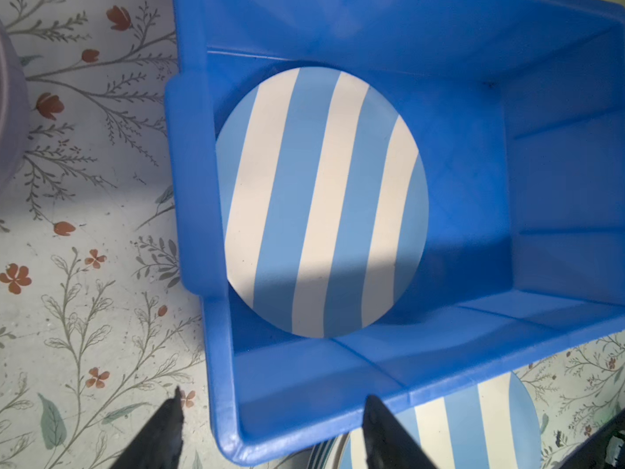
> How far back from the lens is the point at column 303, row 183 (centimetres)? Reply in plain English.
The distance from the camera to the point at column 303, row 183 comes out to 24.4 cm.
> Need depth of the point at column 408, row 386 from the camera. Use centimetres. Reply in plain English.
Relative to the camera, the point at column 408, row 386 sits at a depth of 17.8 cm.
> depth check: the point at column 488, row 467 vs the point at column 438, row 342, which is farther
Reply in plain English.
Seen from the camera, of the point at column 488, row 467 and the point at column 438, row 342 the further one is the point at column 488, row 467.
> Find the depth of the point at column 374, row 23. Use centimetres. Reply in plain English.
The estimated depth of the point at column 374, row 23 from the camera is 22.5 cm.
